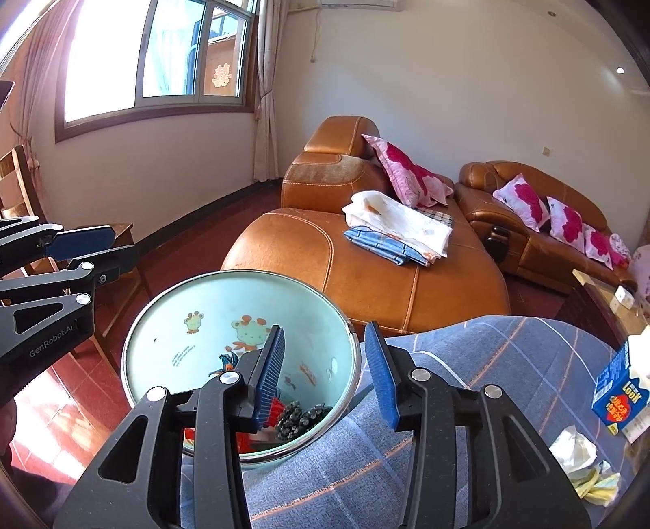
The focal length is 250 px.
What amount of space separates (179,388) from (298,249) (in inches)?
23.27

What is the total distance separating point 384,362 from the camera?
8.7 cm

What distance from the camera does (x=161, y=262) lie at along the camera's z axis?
1309 millimetres

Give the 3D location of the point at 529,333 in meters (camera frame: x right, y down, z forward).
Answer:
(0.237, 0.076, 0.204)

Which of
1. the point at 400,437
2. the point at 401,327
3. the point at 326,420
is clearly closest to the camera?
the point at 400,437

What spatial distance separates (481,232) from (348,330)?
1.557 meters

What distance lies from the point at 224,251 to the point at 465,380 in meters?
1.523

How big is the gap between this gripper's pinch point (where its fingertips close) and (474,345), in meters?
0.160

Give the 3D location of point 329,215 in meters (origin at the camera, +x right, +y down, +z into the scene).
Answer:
(0.034, -0.214, 1.021)

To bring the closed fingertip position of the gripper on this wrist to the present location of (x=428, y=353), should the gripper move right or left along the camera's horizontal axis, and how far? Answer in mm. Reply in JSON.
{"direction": "right", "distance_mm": 92}

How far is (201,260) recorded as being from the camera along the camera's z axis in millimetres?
1378

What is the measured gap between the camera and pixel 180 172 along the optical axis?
1.461m

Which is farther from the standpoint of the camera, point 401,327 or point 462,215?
point 462,215

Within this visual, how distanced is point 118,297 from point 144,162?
2.644 ft

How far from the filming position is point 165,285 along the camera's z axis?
3.769 ft

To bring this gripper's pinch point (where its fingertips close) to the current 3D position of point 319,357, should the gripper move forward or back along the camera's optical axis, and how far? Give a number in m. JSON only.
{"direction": "forward", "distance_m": 0.156}

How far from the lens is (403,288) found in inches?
27.15

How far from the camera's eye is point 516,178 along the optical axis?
5.100 feet

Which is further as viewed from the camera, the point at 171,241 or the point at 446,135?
the point at 446,135

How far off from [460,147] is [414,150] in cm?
45.9

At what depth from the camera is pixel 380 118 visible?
6.661ft

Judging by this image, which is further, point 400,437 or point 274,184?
point 274,184

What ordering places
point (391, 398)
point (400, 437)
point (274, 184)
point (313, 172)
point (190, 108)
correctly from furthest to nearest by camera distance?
1. point (274, 184)
2. point (190, 108)
3. point (313, 172)
4. point (400, 437)
5. point (391, 398)

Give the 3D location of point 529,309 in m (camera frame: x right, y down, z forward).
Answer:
(1.330, 0.268, 1.178)

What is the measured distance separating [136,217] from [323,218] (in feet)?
3.852

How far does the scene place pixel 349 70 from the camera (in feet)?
6.084

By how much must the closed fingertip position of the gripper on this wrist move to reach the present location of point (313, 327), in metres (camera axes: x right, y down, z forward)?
(-0.011, 0.032, 0.153)
